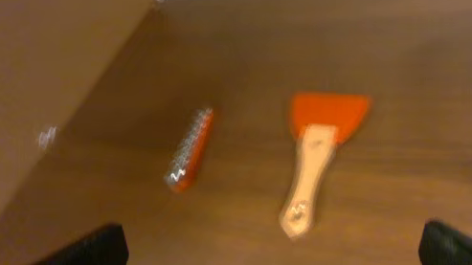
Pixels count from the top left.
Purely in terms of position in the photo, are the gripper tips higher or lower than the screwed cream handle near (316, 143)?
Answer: lower
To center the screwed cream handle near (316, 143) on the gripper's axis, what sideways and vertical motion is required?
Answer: 4.7cm right; 10.1cm down
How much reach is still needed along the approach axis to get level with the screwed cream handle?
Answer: ~24.4cm
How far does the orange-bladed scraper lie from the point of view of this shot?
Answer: ~38.6cm
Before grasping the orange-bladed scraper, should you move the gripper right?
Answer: yep
